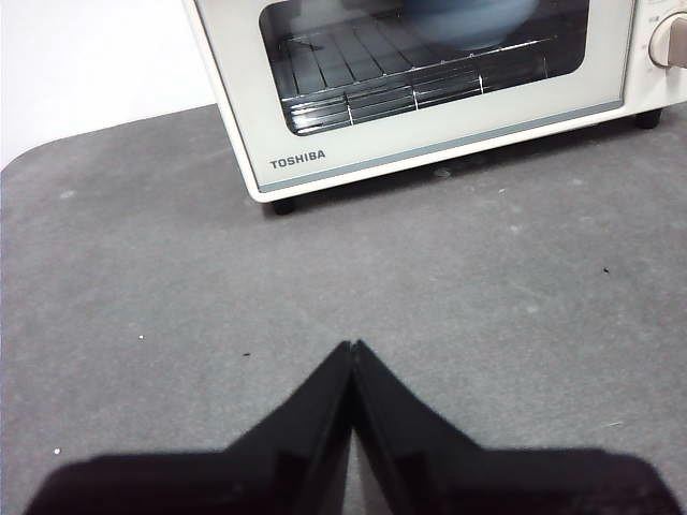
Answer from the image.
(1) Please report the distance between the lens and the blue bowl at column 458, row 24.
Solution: 0.330m
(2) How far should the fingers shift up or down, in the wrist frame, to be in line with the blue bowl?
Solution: Up: 0.104m
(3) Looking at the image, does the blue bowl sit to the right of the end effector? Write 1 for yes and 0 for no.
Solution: 1
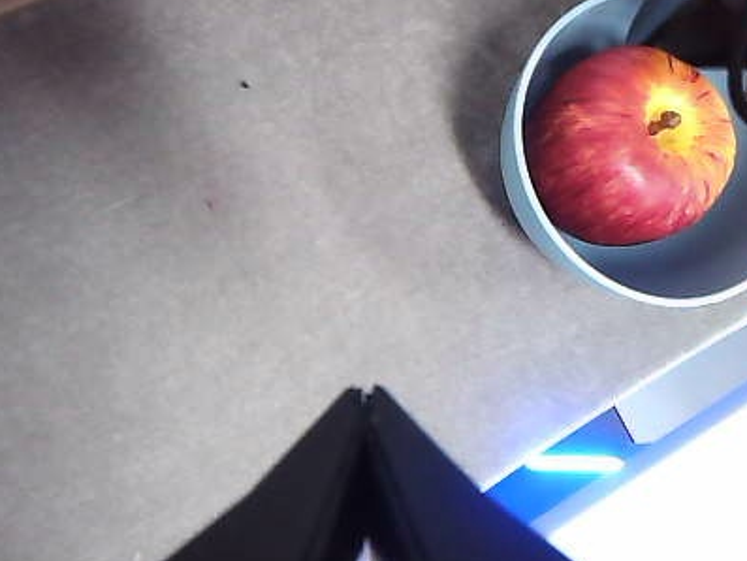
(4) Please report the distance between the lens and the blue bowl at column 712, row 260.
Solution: 0.326m
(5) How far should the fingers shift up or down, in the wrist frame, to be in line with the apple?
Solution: Up: 0.003m
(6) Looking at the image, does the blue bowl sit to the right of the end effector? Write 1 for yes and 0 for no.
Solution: 1
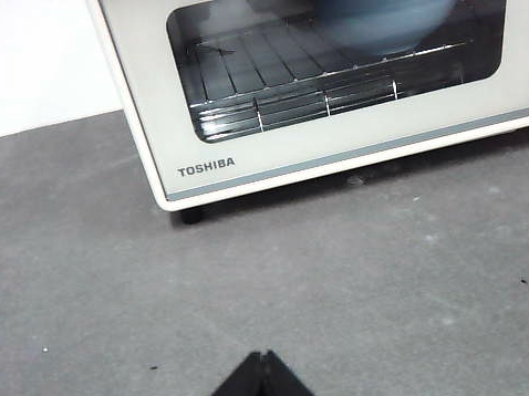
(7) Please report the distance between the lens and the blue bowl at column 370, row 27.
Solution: 0.331m
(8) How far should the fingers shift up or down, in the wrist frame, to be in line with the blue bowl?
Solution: Up: 0.103m
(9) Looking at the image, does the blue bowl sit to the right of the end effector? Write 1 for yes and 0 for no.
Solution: 1
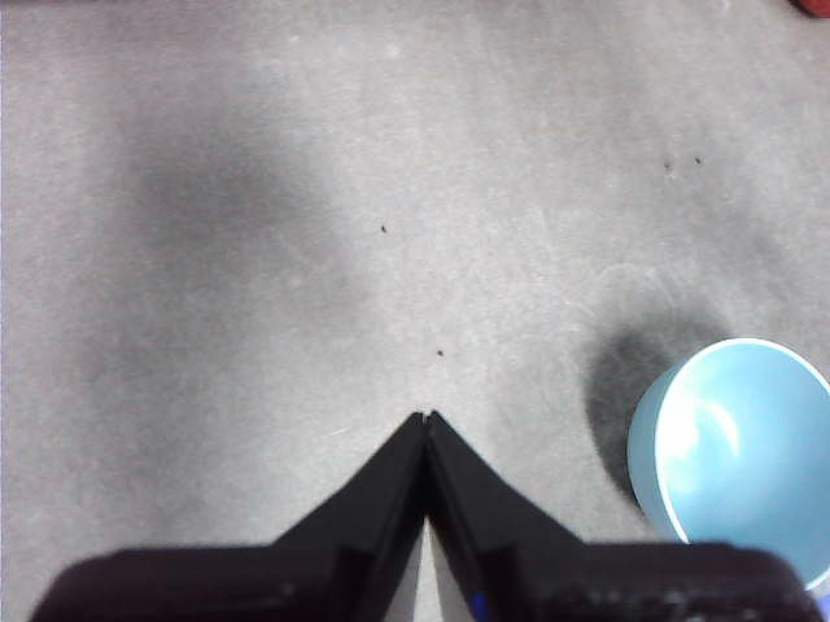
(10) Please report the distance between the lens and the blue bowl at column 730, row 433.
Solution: 0.337m
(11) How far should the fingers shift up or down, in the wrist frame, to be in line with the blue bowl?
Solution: Down: 0.111m
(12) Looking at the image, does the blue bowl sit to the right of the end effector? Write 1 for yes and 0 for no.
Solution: 1
